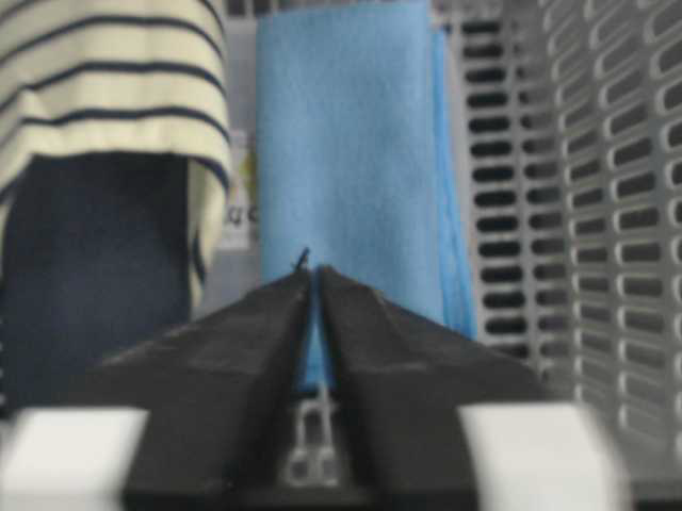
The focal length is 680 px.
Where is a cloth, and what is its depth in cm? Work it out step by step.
Location: (346, 160)
Edges: (258, 186), (451, 165)
Size in pixels = √((451 − 258)² + (186 − 165)²) = 194 px
Physical size ≈ 7.5 cm
Distance = focal length × physical size ÷ size in pixels = 680 × 7.5 ÷ 194 = 26.3 cm
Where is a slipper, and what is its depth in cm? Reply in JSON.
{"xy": [107, 129], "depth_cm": 22.8}
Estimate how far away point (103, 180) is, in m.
0.29
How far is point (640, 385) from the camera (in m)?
0.30
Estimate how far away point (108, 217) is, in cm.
29.5
